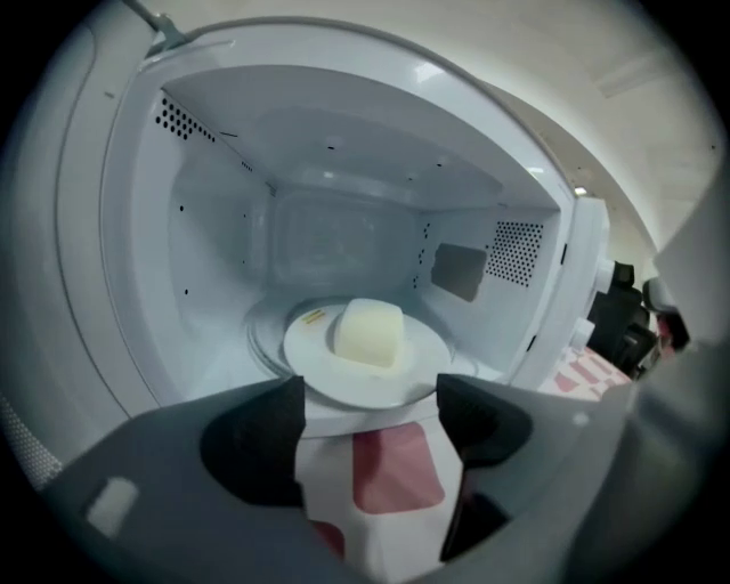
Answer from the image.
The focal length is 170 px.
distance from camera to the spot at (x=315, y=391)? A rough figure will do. 4in
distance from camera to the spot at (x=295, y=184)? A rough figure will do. 10in
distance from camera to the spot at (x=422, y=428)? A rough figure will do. 5in
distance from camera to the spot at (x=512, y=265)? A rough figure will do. 6in
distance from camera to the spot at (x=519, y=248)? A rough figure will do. 6in
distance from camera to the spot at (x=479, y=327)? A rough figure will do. 7in
